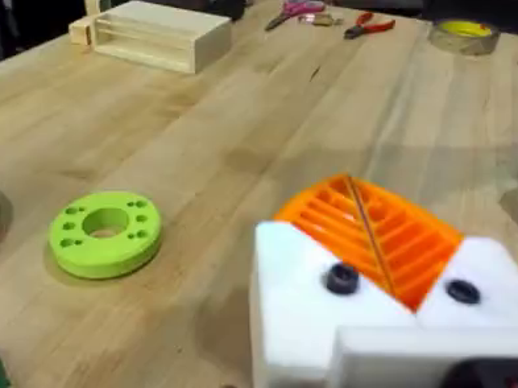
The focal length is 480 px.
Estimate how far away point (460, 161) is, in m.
0.51
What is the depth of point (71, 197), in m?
0.45
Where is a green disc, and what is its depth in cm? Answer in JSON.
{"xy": [107, 227], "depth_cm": 40.6}
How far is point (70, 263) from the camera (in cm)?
35.5
